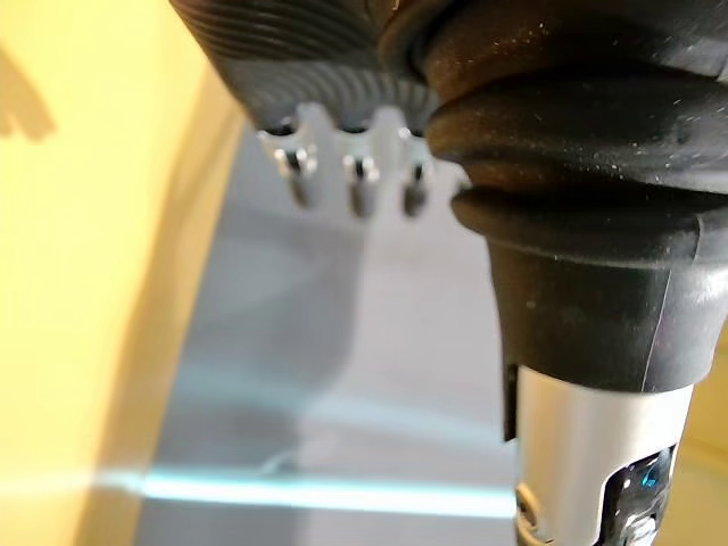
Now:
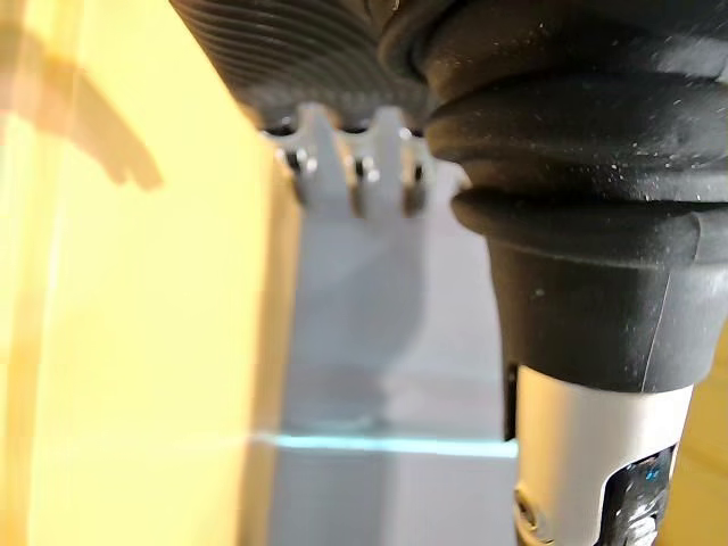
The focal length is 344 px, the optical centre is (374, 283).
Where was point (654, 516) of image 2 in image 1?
on the gripper
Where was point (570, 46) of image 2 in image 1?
on the gripper
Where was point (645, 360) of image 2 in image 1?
on the gripper
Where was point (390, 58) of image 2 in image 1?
on the gripper
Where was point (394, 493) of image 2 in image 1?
out of view
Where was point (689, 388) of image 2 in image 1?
on the gripper
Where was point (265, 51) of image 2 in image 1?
on the gripper
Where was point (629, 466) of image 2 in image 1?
on the gripper
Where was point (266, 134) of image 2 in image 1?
on the gripper
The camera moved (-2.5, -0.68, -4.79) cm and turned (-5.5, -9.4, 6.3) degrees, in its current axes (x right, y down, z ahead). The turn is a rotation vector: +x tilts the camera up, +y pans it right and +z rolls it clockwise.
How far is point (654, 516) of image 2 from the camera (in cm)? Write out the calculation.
Match in image 1: it moves with the camera, so can't triangulate
Depth ≈ 6.3 cm
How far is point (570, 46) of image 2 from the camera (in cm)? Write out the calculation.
Match in image 1: it moves with the camera, so can't triangulate
Depth ≈ 4.6 cm
